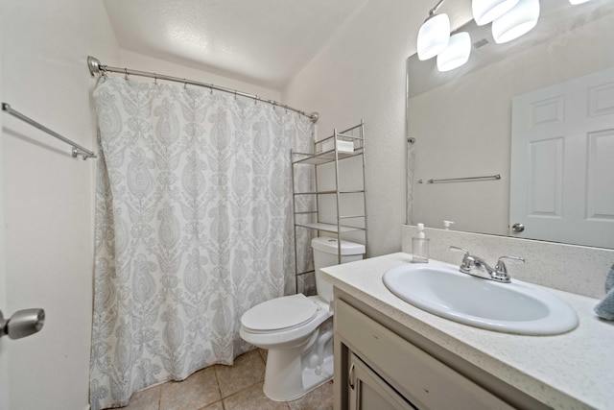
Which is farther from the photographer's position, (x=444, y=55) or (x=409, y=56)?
(x=409, y=56)

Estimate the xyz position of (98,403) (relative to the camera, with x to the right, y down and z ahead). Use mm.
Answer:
(-1113, 1060, 1130)

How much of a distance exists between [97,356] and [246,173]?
1317mm

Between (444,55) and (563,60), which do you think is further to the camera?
(444,55)

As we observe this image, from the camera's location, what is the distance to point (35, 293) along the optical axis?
672 mm

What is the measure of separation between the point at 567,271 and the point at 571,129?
43 centimetres

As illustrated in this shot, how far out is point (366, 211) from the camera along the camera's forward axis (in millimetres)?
1400

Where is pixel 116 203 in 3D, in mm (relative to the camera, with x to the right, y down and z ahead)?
(-1056, -11, 1174)

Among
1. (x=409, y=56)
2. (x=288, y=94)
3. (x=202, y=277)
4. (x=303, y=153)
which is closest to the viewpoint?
(x=409, y=56)

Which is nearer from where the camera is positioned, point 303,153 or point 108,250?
point 108,250

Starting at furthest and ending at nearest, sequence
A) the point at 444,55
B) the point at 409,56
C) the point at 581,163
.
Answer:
the point at 409,56 → the point at 444,55 → the point at 581,163

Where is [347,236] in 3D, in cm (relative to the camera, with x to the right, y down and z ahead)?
(30, 23, 154)

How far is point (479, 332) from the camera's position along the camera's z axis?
1.48 ft

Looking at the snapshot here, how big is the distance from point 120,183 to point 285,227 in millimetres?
1079

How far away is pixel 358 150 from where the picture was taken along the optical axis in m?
1.43

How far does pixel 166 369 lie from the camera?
1.32 meters

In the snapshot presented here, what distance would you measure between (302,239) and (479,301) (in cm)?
129

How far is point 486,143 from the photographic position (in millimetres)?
844

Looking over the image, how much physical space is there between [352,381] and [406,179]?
3.09 ft

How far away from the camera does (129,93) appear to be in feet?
4.01

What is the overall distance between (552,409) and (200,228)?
152 cm

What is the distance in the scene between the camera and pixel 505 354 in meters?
0.39

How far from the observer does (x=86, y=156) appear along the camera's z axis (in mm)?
1010
